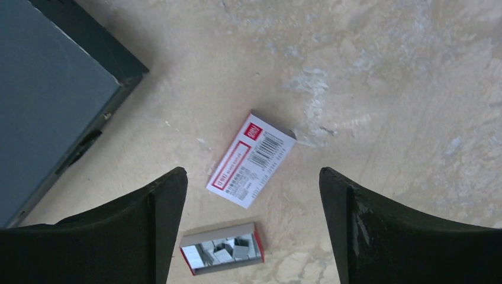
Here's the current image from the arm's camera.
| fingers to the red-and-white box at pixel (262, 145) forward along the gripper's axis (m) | 0.030 |
